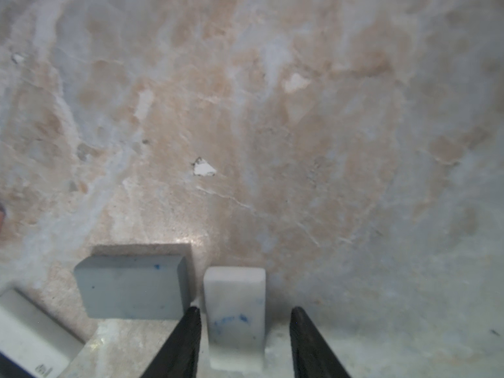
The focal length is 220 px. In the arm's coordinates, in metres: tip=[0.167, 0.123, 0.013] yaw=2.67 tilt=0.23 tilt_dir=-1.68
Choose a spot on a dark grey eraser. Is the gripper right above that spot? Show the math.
Dark grey eraser: pixel (132, 287)
Where the gripper would land: (248, 319)
Error right in the picture ≈ -0.048 m
Error up in the picture ≈ 0.016 m
Picture right, in the arm's axes = (cos(yaw), sin(yaw)) = (cos(2.67), sin(2.67)) = (-0.891, 0.454)
Picture up, in the arm's axes = (-sin(yaw), cos(yaw)) = (-0.454, -0.891)
Move = error right × picture right + error up × picture up = -0.048 × (-0.891, 0.454) + 0.016 × (-0.454, -0.891) = (0.036, -0.036) m
Target = tip + move = (0.167, 0.123) + (0.036, -0.036) = (0.203, 0.087) m
Length of the move = √(0.036² + (-0.036)²) = 0.051 m
Lined up (within 0.02 m)? 0.051 ≥ 0.02, so no
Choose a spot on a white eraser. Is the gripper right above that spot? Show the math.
White eraser: pixel (234, 286)
Where the gripper would land: (248, 319)
Error right in the picture ≈ -0.006 m
Error up in the picture ≈ 0.017 m
Picture right, in the arm's axes = (cos(yaw), sin(yaw)) = (cos(2.67), sin(2.67)) = (-0.891, 0.454)
Picture up, in the arm's axes = (-sin(yaw), cos(yaw)) = (-0.454, -0.891)
Move = error right × picture right + error up × picture up = -0.006 × (-0.891, 0.454) + 0.017 × (-0.454, -0.891) = (-0.002, -0.018) m
Target = tip + move = (0.167, 0.123) + (-0.002, -0.018) = (0.165, 0.105) m
Length of the move = √((-0.002)² + (-0.018)²) = 0.018 m
Lined up (within 0.02 m)? 0.018 < 0.02, so yes
